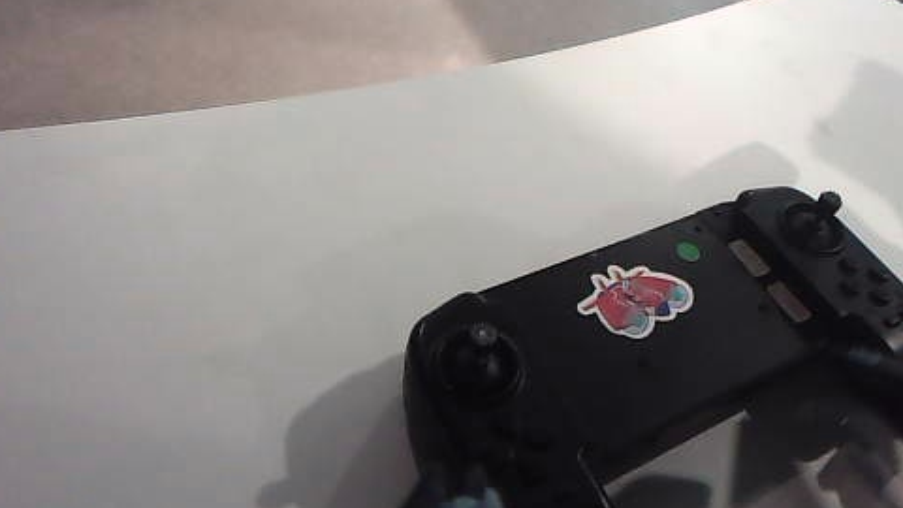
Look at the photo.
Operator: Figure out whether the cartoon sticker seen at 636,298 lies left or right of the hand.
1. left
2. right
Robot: 2.
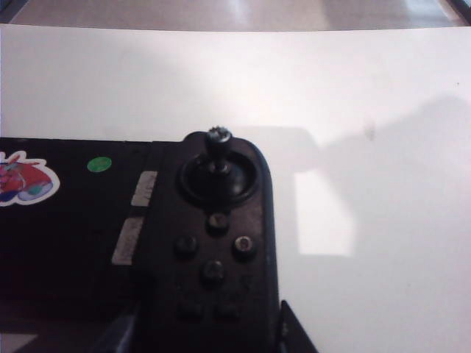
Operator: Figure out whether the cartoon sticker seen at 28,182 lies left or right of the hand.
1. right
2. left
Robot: 2.
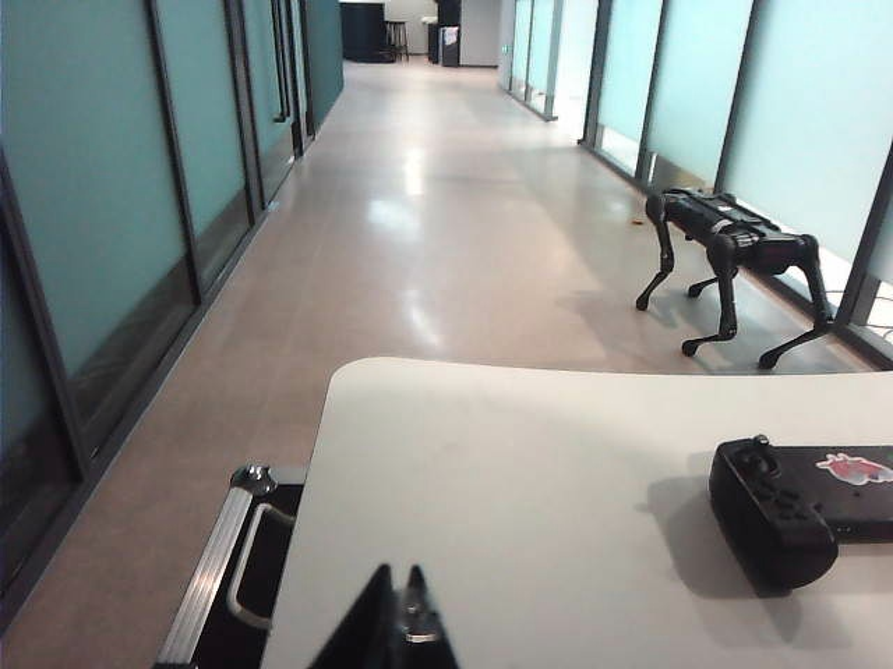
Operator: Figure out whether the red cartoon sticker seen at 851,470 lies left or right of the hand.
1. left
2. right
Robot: 2.
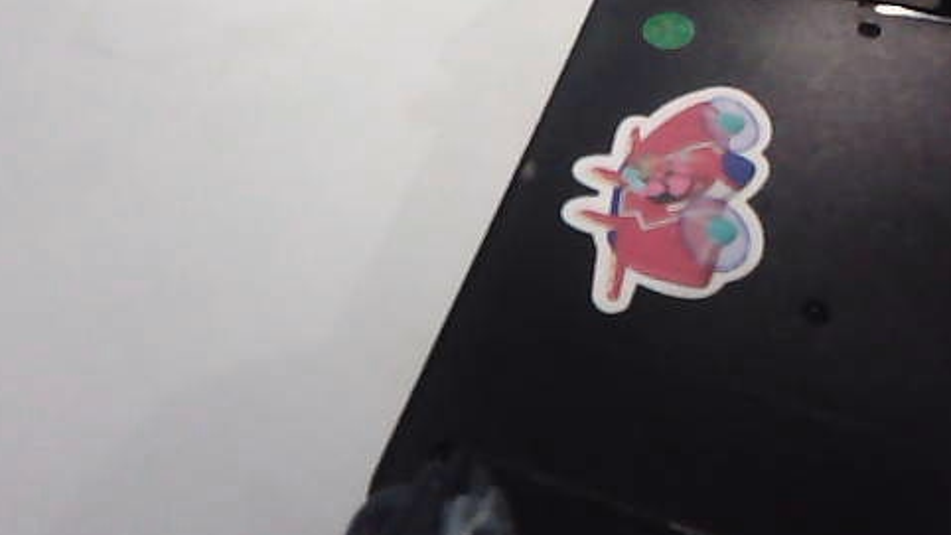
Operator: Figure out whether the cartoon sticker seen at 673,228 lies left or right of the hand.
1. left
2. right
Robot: 2.
